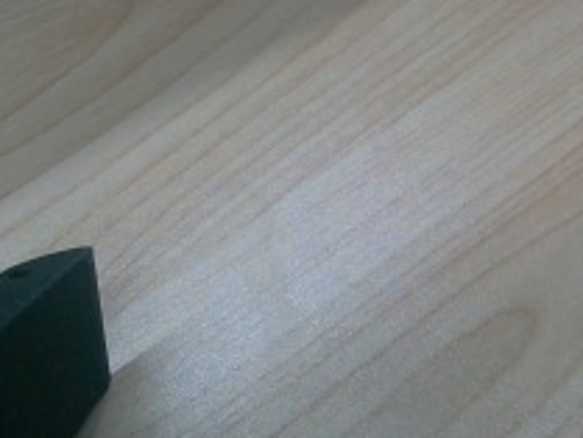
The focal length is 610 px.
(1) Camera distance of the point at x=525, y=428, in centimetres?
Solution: Approximately 11.8 cm.
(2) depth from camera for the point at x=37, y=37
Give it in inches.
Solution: About 7.6 in.
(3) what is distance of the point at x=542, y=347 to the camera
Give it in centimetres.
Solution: About 12.7 cm.
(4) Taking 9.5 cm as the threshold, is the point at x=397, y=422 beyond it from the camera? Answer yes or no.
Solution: yes
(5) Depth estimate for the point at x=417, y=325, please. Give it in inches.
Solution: Close to 5.2 in.
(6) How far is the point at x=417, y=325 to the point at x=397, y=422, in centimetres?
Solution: 2.2 cm or so.
